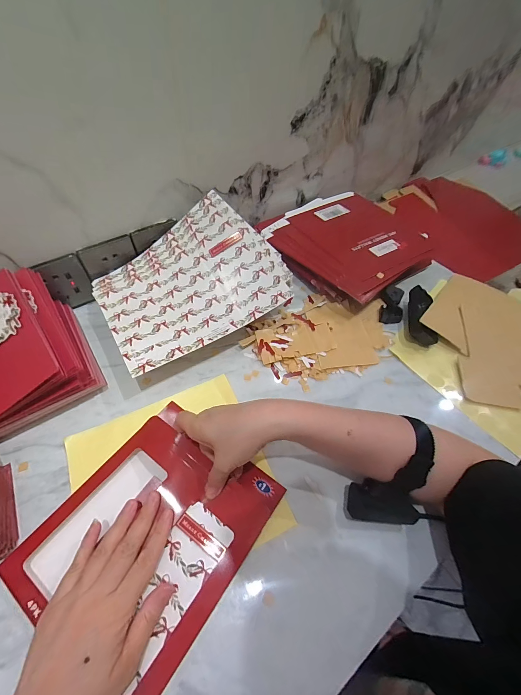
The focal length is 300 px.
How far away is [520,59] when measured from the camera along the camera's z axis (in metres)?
0.771

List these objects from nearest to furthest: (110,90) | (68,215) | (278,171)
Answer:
1. (110,90)
2. (68,215)
3. (278,171)

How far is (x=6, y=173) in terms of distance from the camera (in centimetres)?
35.3

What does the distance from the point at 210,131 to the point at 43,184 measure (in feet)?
0.845

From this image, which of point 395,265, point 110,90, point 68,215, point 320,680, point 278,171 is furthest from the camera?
point 278,171

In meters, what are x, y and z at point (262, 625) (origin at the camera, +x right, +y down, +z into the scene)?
(0.002, 0.265, 0.282)

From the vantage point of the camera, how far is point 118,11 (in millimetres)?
324

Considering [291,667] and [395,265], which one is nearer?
[291,667]

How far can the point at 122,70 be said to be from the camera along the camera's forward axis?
1.180 feet

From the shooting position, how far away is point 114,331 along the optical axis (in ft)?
1.395

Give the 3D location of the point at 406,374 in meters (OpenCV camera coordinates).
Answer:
(0.223, 0.042, 0.452)

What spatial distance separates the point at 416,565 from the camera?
1.028 ft

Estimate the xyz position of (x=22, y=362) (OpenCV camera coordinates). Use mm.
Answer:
(-277, 18, 345)

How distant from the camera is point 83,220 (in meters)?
0.432

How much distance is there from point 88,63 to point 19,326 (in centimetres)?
31.5

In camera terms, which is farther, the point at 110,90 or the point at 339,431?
the point at 110,90

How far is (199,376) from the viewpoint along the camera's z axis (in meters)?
0.439

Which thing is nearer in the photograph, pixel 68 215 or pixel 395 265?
pixel 68 215

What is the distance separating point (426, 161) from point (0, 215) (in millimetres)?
1025

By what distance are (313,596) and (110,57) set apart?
63.3 cm

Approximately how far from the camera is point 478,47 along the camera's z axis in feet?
2.305

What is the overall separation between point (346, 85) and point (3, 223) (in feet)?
1.980

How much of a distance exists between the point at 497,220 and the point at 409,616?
1.064m
